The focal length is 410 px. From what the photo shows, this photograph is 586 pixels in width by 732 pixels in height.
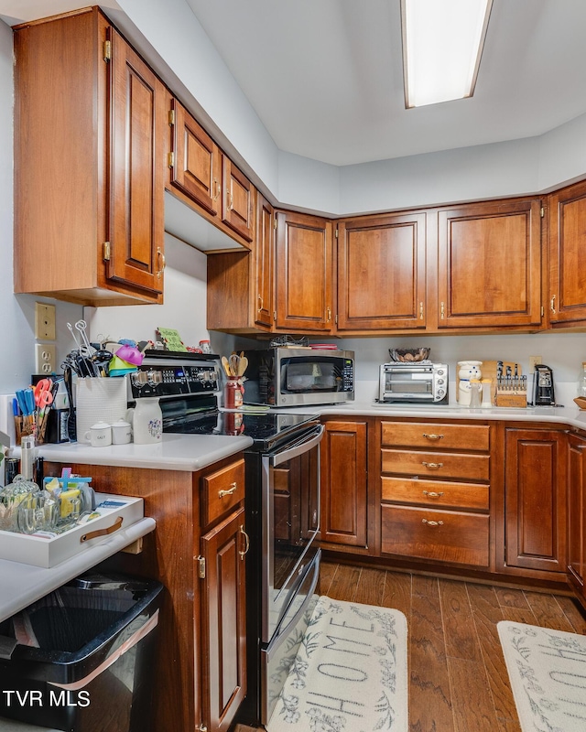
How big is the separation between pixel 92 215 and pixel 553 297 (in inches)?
93.6

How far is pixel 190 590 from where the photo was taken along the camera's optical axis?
1034 millimetres

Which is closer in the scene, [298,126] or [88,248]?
[88,248]

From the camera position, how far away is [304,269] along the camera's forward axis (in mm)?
2678

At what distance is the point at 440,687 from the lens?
1484 mm

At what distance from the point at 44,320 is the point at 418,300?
206cm

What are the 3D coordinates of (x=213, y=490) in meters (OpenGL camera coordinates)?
(-0.22, -0.34, -1.11)

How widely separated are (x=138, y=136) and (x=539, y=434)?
87.5 inches

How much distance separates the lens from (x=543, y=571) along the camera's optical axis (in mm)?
2096

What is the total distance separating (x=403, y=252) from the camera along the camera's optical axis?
8.63ft

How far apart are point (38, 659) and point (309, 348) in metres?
2.03

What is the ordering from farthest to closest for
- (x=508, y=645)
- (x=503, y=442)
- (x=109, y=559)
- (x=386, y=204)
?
(x=386, y=204) → (x=503, y=442) → (x=508, y=645) → (x=109, y=559)

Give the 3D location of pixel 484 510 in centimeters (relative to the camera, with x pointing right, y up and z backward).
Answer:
(103, -77, -218)

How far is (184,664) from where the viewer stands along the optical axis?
1034 mm

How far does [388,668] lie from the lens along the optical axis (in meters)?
1.57

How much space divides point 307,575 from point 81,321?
4.54 ft

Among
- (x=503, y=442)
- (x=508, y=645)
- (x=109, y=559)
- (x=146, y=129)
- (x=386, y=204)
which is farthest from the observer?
(x=386, y=204)

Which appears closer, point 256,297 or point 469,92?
point 469,92

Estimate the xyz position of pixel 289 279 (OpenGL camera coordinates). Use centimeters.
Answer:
(-2, 56, -262)

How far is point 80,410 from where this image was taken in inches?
49.9

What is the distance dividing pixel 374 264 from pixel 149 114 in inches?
66.2

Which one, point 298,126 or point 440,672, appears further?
point 298,126

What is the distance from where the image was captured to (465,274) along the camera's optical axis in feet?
8.27
